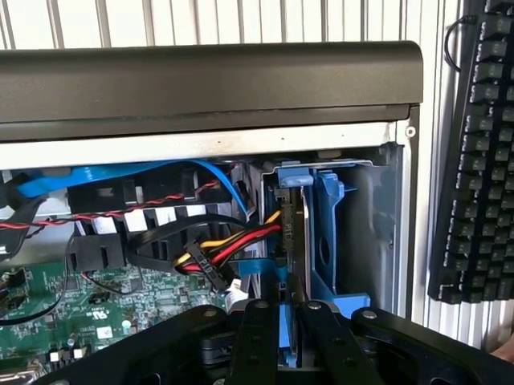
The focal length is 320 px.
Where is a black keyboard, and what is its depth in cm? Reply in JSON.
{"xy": [471, 258], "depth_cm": 33.0}
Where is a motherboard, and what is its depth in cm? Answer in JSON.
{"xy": [91, 318], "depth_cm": 30.2}
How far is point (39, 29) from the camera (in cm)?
27.4
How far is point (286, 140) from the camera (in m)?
0.14
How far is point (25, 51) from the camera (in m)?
0.13
